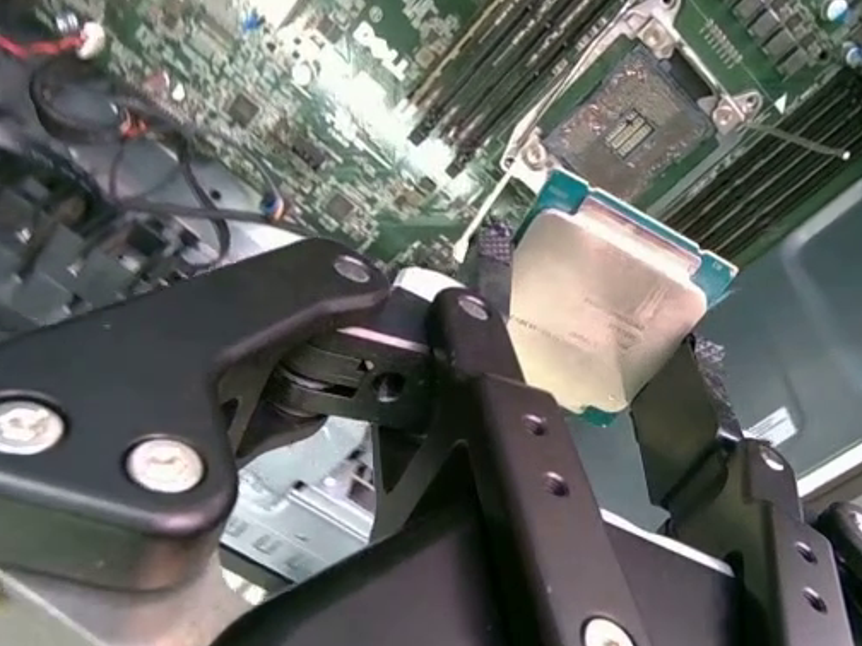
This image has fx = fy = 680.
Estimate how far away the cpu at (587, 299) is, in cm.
14.9
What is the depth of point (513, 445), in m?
0.08
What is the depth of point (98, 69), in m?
0.29
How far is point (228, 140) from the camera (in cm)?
31.1
